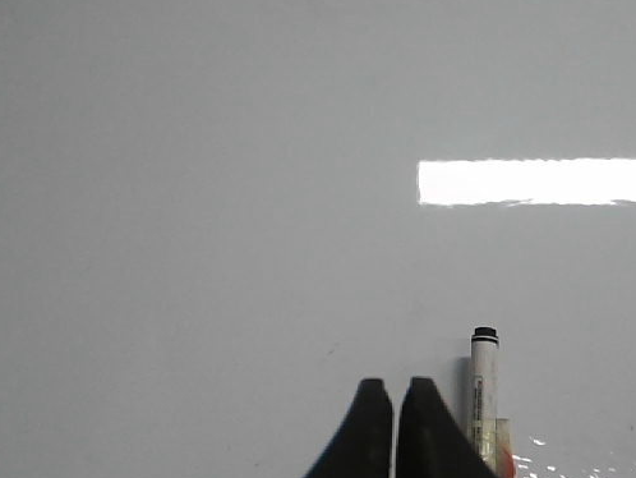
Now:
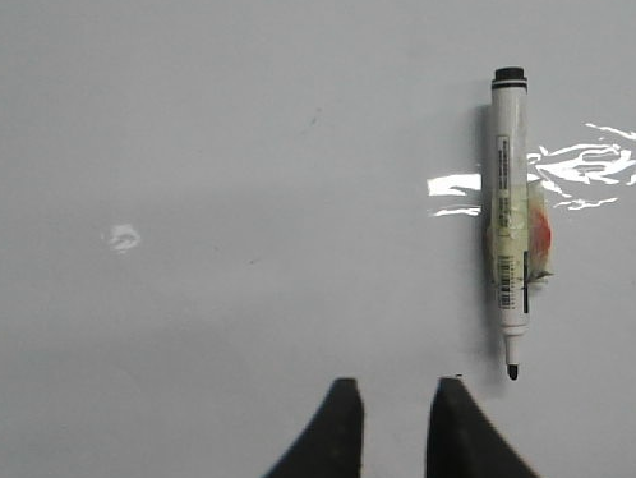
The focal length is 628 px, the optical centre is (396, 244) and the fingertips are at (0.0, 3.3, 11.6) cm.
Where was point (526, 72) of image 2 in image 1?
[498, 333]
